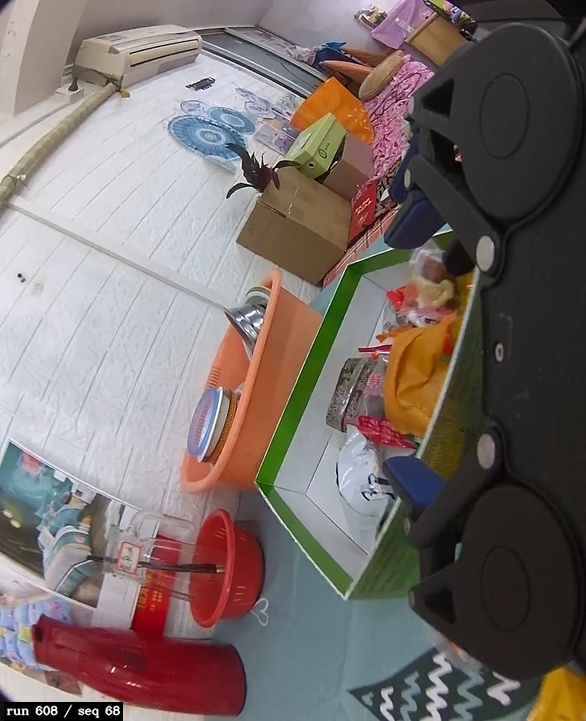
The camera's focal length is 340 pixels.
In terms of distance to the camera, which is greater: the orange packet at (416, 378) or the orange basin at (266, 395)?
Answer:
The orange basin
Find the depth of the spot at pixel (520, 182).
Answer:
4.6 cm
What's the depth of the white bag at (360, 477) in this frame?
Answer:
24.0 cm
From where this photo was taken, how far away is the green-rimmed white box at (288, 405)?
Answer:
36.3 cm
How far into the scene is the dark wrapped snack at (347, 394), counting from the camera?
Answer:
33.4 cm
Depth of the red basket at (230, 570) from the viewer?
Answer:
32.5 cm
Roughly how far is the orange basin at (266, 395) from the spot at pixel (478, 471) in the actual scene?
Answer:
32.5 cm
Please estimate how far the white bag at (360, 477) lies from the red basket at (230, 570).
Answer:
22.5 cm
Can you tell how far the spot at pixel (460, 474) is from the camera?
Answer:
6.9 cm
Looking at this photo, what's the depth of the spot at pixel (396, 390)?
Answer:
22.0 cm
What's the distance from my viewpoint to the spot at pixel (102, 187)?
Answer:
65.1 cm
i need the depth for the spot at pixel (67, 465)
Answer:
40.8 cm
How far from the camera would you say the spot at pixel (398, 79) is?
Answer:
121.0 cm
